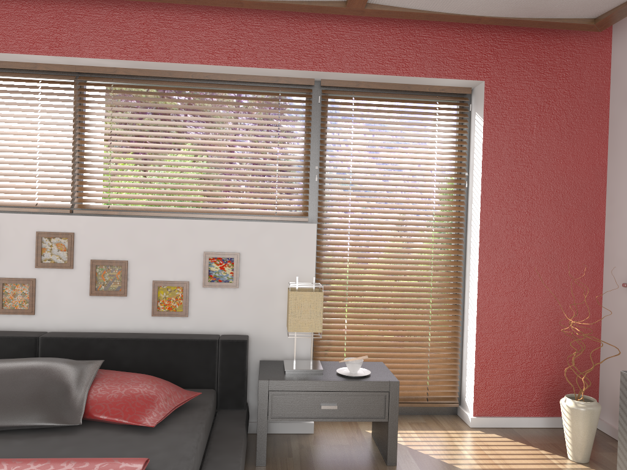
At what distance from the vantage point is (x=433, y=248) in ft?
11.3

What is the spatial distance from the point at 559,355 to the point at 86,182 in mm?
3076

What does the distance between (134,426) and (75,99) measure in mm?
2039

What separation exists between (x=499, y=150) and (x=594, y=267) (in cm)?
94

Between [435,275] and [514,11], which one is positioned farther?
[435,275]

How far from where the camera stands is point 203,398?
106 inches

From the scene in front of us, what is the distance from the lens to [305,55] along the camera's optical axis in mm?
3193

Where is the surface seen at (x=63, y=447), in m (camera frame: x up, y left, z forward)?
(-0.80, 0.94, 2.05)

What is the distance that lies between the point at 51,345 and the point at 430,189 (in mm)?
2364

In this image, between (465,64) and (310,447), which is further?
(465,64)

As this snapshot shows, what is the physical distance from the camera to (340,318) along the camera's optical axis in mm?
3469

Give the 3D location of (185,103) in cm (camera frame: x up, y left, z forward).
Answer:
(82, 79, 337)

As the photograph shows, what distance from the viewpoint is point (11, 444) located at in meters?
2.06

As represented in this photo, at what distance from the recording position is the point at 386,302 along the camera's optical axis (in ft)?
11.2

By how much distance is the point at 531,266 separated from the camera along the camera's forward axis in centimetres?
332

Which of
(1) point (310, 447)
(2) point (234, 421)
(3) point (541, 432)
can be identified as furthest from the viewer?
(3) point (541, 432)

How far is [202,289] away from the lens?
3.06 m

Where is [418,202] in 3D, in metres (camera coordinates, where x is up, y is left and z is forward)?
(0.21, -0.66, 3.44)

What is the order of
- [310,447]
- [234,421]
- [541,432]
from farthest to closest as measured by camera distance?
[541,432], [310,447], [234,421]

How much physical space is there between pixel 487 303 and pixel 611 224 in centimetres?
89

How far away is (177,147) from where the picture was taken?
3.31 m

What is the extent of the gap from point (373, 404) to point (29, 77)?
2.76 metres

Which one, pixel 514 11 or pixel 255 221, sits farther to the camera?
pixel 255 221
